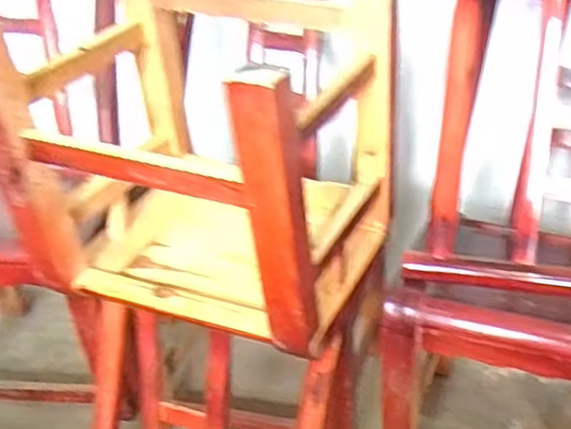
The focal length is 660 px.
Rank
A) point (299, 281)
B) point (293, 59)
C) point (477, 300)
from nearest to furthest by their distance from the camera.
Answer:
1. point (299, 281)
2. point (477, 300)
3. point (293, 59)

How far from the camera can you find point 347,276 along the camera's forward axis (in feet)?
2.788

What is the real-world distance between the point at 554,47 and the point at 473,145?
46.0 cm

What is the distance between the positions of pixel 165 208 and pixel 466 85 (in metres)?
0.473

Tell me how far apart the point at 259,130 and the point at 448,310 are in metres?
0.420

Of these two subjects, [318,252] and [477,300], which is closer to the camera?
[318,252]

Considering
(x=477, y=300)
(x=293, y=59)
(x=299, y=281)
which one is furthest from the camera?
(x=293, y=59)

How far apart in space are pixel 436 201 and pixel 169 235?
392 millimetres

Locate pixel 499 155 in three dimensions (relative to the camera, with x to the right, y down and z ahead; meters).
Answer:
(0.416, -0.116, 1.250)

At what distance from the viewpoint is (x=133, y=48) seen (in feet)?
3.117

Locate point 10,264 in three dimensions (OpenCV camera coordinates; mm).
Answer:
(-423, 83, 1136)

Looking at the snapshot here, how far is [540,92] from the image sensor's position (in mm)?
820

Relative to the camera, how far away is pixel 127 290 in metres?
0.878

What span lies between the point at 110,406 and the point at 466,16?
2.462 feet

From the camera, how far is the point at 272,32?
110.3 centimetres

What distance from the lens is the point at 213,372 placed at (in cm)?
86.2

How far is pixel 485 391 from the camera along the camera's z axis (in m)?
1.173

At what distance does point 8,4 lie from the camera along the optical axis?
1.228 metres

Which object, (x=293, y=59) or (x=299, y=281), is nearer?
(x=299, y=281)

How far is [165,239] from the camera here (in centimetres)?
100.7

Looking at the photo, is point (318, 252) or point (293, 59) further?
point (293, 59)

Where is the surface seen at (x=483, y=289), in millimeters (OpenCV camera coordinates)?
(274, 102, 881)

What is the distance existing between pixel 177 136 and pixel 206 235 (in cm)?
15.1
